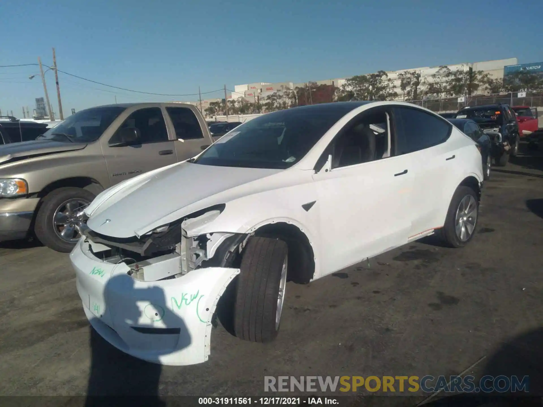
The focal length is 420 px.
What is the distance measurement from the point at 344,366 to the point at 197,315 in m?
1.09

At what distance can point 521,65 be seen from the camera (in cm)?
5653

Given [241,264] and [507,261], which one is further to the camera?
[507,261]

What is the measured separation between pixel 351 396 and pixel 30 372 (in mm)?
2188

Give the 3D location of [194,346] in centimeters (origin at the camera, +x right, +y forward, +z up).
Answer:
(-47, 257, -87)

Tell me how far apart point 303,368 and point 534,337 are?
1763 mm

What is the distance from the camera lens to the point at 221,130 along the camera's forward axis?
71.9 ft

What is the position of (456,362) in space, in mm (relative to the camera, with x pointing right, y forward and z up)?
(1260, 2881, -1084)

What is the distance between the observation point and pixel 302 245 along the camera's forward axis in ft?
10.8

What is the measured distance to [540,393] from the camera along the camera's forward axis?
8.41ft

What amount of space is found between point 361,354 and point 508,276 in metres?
2.20

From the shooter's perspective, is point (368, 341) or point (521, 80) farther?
point (521, 80)

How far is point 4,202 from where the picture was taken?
4887 mm

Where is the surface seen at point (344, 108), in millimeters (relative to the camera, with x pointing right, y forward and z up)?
(716, 4152, 938)

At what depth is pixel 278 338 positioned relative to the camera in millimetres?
3234

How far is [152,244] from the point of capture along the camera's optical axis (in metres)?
2.75

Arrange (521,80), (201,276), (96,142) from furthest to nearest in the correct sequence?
(521,80), (96,142), (201,276)

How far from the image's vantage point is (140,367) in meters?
2.93

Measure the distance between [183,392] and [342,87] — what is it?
4756 centimetres

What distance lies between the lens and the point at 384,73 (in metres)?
48.7

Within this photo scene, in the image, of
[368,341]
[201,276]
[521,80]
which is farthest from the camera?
[521,80]

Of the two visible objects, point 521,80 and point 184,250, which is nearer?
point 184,250

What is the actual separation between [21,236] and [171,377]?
132 inches
